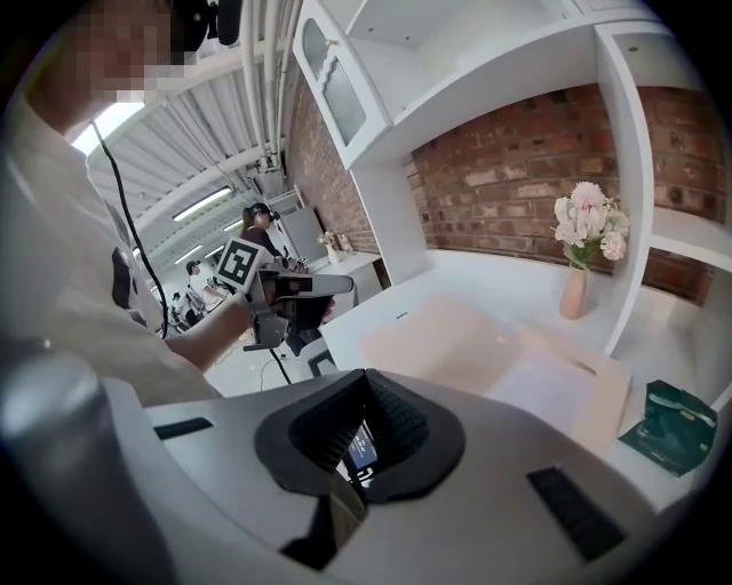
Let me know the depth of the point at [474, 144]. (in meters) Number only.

0.408

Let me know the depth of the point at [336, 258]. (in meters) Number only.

1.654

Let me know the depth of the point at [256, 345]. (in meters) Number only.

0.214

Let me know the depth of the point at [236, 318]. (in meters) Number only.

0.218

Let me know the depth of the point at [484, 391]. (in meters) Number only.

0.251

